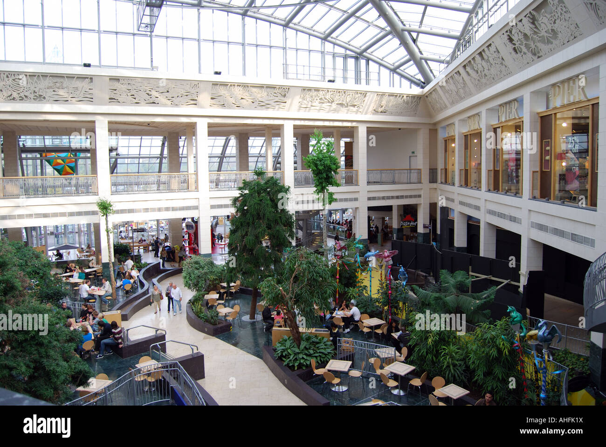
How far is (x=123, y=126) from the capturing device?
2459cm

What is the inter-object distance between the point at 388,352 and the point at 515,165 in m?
8.20

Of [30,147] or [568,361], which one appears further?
[30,147]

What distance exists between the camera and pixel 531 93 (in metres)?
13.3

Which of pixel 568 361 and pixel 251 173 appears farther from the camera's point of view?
pixel 251 173

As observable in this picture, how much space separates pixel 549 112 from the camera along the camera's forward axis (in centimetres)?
1260

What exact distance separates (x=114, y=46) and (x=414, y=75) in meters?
20.5

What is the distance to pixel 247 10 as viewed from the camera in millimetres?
28516

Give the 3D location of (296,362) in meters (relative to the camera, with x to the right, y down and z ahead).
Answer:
(-0.17, 3.45, 11.08)

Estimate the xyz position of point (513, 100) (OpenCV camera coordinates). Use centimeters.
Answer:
(720, -421, 1532)

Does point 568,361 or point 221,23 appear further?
point 221,23

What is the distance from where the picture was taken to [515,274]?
45.8 ft

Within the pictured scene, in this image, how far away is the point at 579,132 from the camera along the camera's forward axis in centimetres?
1091

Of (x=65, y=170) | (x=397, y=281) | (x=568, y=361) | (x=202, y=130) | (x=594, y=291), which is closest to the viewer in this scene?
(x=594, y=291)

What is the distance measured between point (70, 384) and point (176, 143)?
70.4ft

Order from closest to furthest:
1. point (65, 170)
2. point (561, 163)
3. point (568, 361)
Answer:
1. point (568, 361)
2. point (561, 163)
3. point (65, 170)

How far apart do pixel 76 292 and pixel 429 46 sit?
2388cm

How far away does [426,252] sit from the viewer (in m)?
18.7

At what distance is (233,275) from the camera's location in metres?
15.4

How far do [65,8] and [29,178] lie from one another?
11504mm

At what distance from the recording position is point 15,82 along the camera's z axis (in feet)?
59.0

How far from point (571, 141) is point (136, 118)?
55.7 feet

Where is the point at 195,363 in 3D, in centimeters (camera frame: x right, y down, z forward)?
(-267, 349, 1111)
